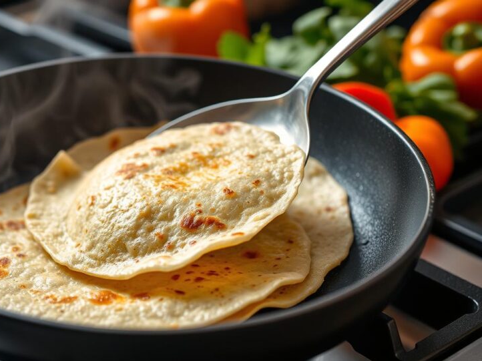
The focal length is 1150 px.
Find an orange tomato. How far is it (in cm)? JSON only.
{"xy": [430, 145], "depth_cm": 66.0}
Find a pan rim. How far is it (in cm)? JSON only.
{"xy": [147, 332], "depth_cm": 45.7}
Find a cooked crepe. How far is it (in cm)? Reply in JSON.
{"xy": [113, 303], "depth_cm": 53.9}
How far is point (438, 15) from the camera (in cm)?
77.6
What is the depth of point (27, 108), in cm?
66.6
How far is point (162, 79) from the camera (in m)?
0.68
